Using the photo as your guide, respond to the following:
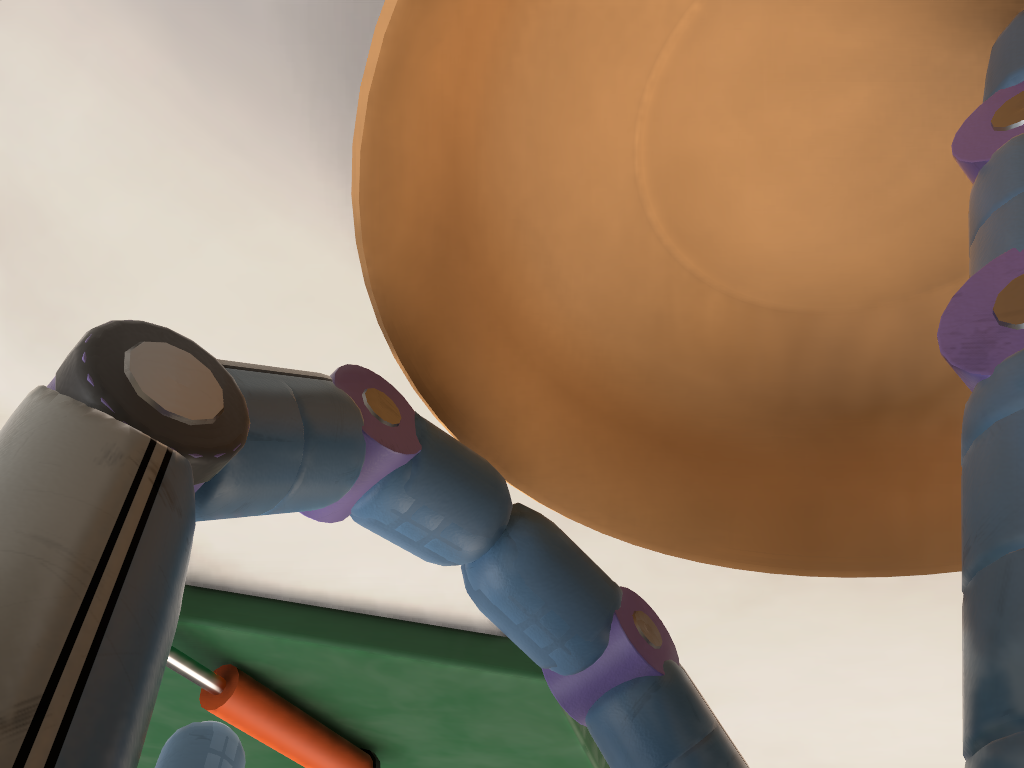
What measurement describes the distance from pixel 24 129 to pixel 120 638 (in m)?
0.16

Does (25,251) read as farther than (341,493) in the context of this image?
Yes

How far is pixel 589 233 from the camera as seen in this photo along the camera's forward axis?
0.552ft

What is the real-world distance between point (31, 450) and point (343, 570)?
0.853 ft

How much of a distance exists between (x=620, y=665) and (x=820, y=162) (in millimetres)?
107

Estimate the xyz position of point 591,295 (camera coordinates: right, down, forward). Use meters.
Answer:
(0.018, -0.021, 0.178)

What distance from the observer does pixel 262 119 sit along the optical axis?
16.9cm

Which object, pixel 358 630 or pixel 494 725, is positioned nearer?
pixel 358 630

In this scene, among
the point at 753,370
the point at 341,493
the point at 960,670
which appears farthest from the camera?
the point at 960,670

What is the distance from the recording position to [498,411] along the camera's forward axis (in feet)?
0.55

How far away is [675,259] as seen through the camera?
17.7 centimetres

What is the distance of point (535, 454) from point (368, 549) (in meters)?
0.16

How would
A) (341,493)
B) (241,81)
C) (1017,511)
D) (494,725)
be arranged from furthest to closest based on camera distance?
(494,725), (241,81), (341,493), (1017,511)

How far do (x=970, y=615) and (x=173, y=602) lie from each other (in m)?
0.07

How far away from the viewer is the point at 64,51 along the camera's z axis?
0.16m

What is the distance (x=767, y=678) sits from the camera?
36.2 cm

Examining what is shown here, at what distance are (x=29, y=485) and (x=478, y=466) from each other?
7.9cm

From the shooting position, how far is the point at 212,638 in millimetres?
347

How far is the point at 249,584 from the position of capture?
0.34 meters

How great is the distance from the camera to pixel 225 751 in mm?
196

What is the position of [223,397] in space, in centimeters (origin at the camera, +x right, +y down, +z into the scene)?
(-3.6, 0.2, 9.7)

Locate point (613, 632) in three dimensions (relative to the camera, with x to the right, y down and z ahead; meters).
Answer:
(0.019, 0.046, 0.142)
